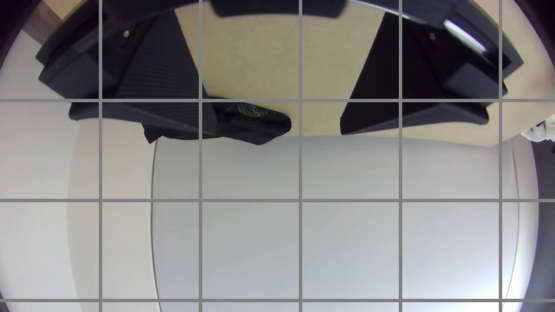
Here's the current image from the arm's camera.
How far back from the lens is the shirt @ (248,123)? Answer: 39.7 centimeters
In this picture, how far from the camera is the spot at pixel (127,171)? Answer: 70.1 centimeters
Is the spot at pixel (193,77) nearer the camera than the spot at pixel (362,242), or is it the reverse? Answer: The spot at pixel (193,77)
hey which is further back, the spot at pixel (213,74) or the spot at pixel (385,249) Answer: The spot at pixel (385,249)
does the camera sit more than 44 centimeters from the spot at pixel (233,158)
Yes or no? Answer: Yes
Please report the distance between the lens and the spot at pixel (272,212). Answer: 60.4 centimeters
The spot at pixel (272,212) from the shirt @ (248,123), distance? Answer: 30.2 centimeters
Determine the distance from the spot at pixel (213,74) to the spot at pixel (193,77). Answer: 24.3 centimeters
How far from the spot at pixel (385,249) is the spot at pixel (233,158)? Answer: 58.4 centimeters
